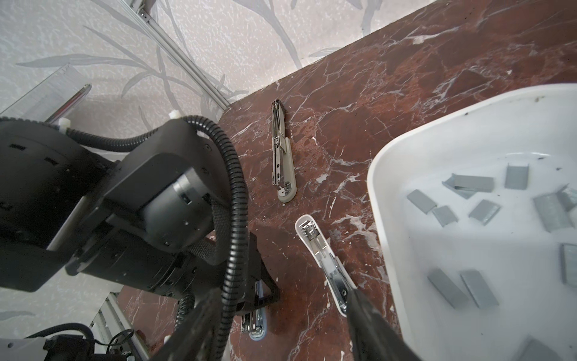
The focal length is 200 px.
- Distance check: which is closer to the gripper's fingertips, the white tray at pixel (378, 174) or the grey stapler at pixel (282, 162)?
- the white tray
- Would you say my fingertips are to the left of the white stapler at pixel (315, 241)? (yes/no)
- yes
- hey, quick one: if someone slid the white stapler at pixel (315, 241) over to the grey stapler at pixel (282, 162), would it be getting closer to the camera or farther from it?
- farther
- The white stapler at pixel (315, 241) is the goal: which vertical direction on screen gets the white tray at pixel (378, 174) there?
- down
